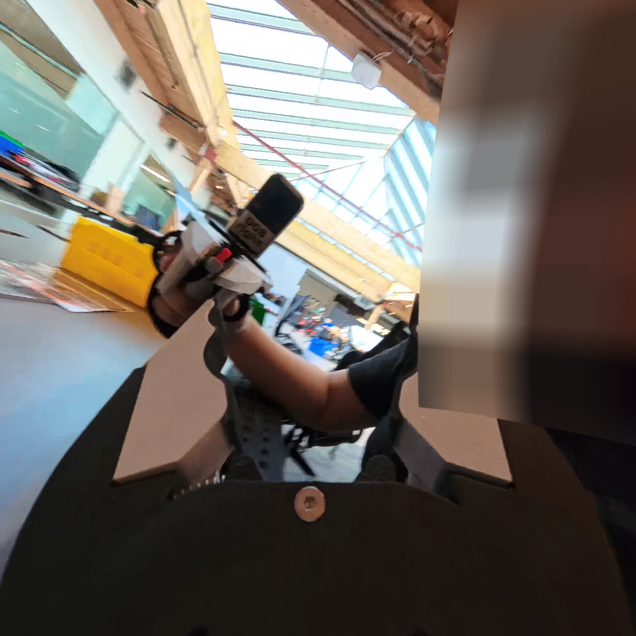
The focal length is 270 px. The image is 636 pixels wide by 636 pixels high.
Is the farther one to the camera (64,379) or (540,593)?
(64,379)

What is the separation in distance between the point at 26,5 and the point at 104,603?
236.61 inches

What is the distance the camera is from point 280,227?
0.935ft

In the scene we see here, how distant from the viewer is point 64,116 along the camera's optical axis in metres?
4.162

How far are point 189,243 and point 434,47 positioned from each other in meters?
3.023

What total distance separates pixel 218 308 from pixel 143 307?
51.5 cm

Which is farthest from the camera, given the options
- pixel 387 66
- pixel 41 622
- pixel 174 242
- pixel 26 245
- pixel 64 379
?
pixel 387 66

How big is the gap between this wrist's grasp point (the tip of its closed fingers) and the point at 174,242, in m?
0.133

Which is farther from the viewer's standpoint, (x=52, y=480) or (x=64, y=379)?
(x=64, y=379)

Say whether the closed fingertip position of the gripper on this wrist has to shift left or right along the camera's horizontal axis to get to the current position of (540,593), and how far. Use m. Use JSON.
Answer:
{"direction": "right", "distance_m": 0.036}

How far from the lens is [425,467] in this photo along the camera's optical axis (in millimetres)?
64

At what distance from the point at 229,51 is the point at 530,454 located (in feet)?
23.002

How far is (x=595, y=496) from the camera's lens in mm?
176

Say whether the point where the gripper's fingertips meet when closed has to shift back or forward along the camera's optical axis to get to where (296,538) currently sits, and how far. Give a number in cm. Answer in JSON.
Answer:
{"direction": "back", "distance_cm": 10.7}

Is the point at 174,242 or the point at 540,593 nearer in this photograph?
the point at 540,593

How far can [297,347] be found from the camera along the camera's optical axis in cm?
297.5

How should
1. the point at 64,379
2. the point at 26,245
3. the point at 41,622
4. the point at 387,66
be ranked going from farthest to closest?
the point at 387,66 > the point at 26,245 > the point at 64,379 > the point at 41,622

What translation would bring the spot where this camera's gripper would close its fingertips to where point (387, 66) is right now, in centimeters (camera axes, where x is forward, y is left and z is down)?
(198.1, -55.6, -199.8)

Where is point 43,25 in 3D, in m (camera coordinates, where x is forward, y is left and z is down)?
(3.427, 3.529, -3.763)

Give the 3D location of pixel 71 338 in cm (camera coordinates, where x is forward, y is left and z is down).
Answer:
(30.1, 27.8, 2.3)

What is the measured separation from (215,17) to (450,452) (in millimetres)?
6486

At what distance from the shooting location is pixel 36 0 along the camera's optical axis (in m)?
3.173

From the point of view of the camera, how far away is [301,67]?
4712 millimetres

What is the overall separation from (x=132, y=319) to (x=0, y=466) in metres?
0.342

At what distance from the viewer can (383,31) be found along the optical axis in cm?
207.7

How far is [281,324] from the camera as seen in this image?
101.57 inches

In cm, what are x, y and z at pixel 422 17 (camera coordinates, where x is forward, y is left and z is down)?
(209.4, -82.0, -235.9)
